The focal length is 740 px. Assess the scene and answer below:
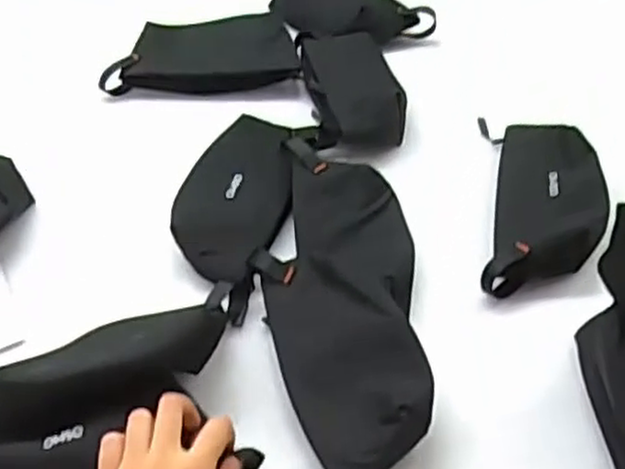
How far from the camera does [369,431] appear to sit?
51.6cm

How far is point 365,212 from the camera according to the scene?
0.668 meters

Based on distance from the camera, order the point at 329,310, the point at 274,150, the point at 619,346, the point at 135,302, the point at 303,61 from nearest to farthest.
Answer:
the point at 619,346 → the point at 329,310 → the point at 135,302 → the point at 274,150 → the point at 303,61

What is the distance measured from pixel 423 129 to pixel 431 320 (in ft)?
0.809

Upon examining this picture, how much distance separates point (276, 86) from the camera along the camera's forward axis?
82.9 centimetres

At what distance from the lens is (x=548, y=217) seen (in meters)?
0.644

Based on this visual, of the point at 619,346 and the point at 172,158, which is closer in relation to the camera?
the point at 619,346

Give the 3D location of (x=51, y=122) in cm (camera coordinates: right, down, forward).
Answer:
(-28.3, -12.1, 80.2)

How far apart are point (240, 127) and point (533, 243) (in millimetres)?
296

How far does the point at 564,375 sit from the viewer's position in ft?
1.867

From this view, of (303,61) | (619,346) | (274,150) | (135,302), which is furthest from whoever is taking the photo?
(303,61)

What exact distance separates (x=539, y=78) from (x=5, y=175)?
565 millimetres

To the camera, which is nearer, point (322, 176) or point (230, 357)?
point (230, 357)

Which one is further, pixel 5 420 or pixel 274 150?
pixel 274 150

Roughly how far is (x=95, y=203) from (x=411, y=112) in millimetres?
341

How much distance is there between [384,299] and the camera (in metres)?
0.559

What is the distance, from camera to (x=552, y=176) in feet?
2.216

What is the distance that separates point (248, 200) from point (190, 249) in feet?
0.249

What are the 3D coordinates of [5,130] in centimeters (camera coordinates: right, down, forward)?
(-32.5, -11.1, 78.4)

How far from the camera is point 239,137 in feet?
2.336

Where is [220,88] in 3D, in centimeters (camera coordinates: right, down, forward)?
(-10.4, -16.5, 83.3)

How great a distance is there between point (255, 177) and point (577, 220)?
293mm

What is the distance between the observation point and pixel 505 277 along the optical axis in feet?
2.039
